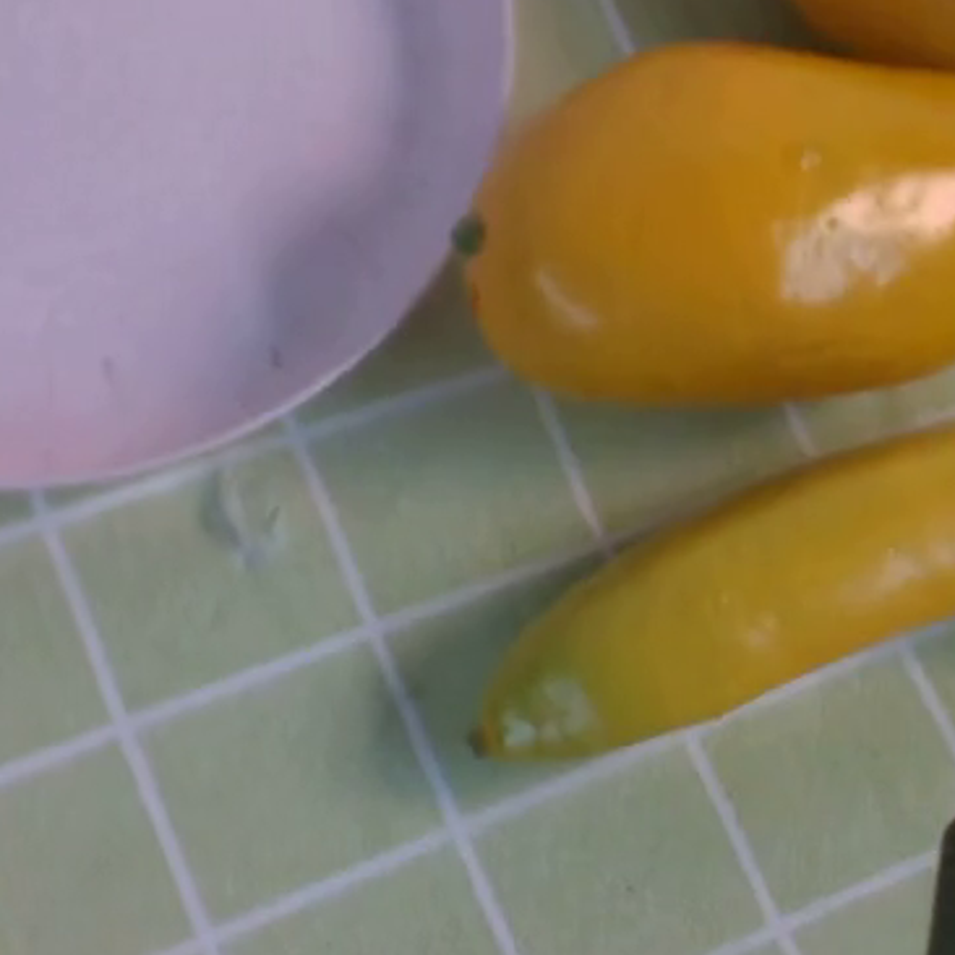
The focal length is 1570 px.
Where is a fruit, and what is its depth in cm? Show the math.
Pixel: (737, 225)
Edges: (759, 48), (759, 400)
Size in the image = 400 - 48 = 352 px
True size ~ 6.1 cm
Distance from the camera = focal length * true size / size in the image = 1570 * 6.1 / 352 = 27.2 cm
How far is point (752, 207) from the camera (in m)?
0.263
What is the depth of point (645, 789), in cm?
29.2
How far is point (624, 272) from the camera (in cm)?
26.3
